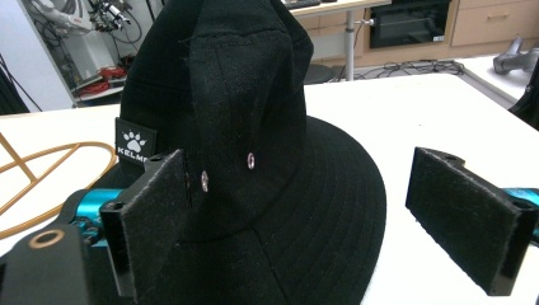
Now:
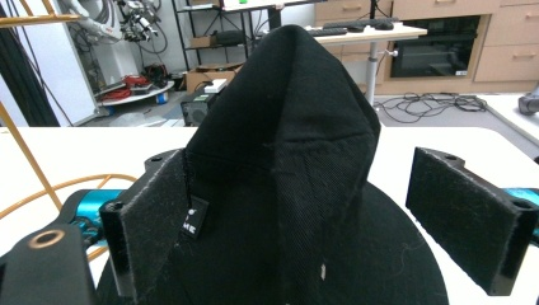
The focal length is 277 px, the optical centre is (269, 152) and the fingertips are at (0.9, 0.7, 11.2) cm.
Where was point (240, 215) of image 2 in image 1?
[186, 138]
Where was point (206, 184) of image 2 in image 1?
[153, 114]
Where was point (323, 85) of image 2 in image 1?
out of view
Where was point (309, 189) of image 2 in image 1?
[218, 72]
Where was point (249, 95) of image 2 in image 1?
[172, 17]
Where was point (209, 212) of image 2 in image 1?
[159, 141]
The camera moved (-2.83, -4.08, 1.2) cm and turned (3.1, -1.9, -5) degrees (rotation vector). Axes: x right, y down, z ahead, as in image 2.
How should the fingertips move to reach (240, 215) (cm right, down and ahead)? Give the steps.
In image 1: (186, 138)
Lens distortion: small
Without the rotation = (186, 138) rotated by (-3.1, 1.9, 5) degrees = (197, 146)
Parallax in y = 146 − 215 = -69 px
Pixels from centre = 146 − 152 = -6 px
Depth = (focal length × move down − pixels from centre × move ahead) ÷ parallax = (277 × (-4.08) − (-6) × 1.2) ÷ (-69) = (-1130.16 − (-7.2)) ÷ (-69) = -1122.96 ÷ (-69) = 16.3 cm
Right of the camera = (x − centre x) × depth ÷ focal length = (240 − 269) × 16.3 ÷ 277 = -1.7 cm
Down from the camera = (y − centre y) × depth ÷ focal length = (215 − 152) × 16.3 ÷ 277 = 3.7 cm
From the fingertips = (right, down, depth) − fingertips = (-1.7, 3.7, 16.3) − (0.9, 0.7, 11.2) = (-2.6, 3.0, 5.1) cm
Between the fingers? no
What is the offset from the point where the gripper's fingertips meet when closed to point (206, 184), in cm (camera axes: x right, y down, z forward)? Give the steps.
In image 1: (153, 114)
Lens distortion: small
Without the rotation = (153, 114) rotated by (-3.1, 1.9, 5) degrees = (167, 120)
Parallax in y = 120 − 184 = -64 px
Pixels from centre = 120 − 152 = -32 px
Depth = (focal length × move down − pixels from centre × move ahead) ÷ parallax = (277 × (-4.08) − (-32) × 1.2) ÷ (-64) = (-1130.16 − (-38.4)) ÷ (-64) = -1091.76 ÷ (-64) = 17.1 cm
Right of the camera = (x − centre x) × depth ÷ focal length = (206 − 269) × 17.1 ÷ 277 = -3.9 cm
Down from the camera = (y − centre y) × depth ÷ focal length = (184 − 152) × 17.1 ÷ 277 = 2.0 cm
From the fingertips = (right, down, depth) − fingertips = (-3.9, 2.0, 17.1) − (0.9, 0.7, 11.2) = (-4.8, 1.3, 5.9) cm
Between the fingers? no
